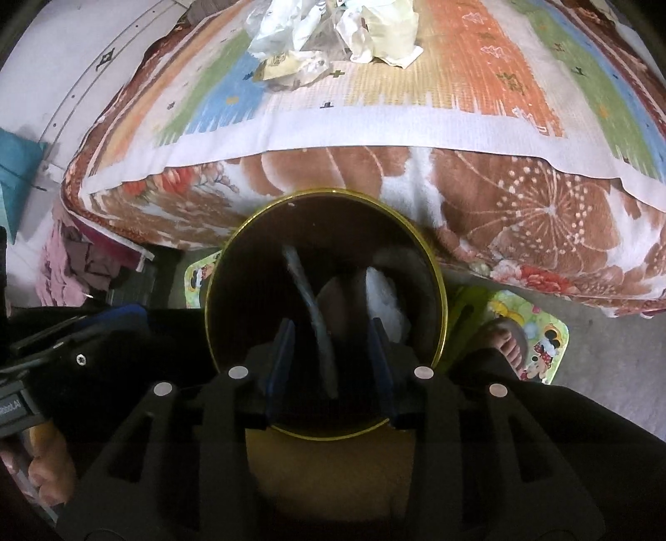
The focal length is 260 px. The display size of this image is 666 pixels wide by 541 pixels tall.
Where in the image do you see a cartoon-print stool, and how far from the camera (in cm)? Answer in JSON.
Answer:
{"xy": [537, 333], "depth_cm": 35.2}

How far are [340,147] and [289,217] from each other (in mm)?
102

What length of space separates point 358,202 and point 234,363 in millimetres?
219

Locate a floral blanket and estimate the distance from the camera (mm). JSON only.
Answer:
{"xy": [520, 207], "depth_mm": 172}

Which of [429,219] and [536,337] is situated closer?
[429,219]

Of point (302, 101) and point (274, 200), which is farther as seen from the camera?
point (274, 200)

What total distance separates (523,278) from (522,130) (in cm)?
18.8

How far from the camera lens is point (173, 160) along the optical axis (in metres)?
0.273

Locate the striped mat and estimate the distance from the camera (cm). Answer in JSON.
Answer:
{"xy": [478, 83], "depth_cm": 17.4}

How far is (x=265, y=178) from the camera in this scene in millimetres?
252

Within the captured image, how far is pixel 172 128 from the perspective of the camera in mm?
301

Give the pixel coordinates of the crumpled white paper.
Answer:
[383,300]

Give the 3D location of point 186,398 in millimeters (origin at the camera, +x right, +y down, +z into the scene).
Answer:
(-47, 44, 65)

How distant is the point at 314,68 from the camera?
0.204 m

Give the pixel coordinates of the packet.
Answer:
[308, 295]

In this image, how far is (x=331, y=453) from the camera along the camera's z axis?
209 millimetres

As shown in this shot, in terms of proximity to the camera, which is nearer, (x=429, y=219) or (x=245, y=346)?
(x=429, y=219)

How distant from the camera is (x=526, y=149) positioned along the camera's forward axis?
0.150 meters

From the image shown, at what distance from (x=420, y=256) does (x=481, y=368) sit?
0.655 feet

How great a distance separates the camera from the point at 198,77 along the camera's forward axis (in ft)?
1.122

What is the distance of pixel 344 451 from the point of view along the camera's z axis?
210mm

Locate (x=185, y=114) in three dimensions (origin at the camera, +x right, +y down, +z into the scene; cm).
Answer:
(-22.5, -23.1, 30.1)
